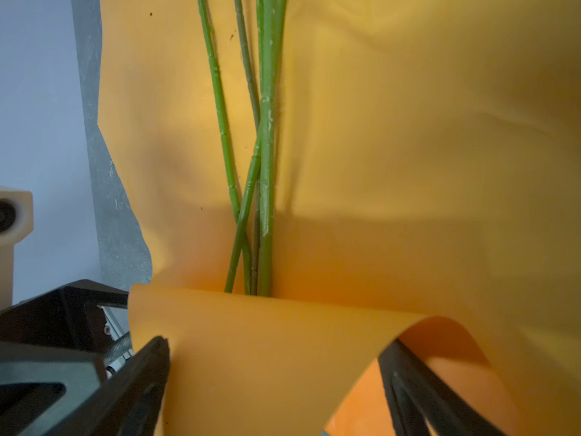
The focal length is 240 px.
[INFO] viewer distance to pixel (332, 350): 3.1 inches
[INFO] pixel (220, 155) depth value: 6.8 inches
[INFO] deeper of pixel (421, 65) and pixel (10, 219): pixel (10, 219)
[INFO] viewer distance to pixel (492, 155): 3.2 inches
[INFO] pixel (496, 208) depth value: 3.3 inches
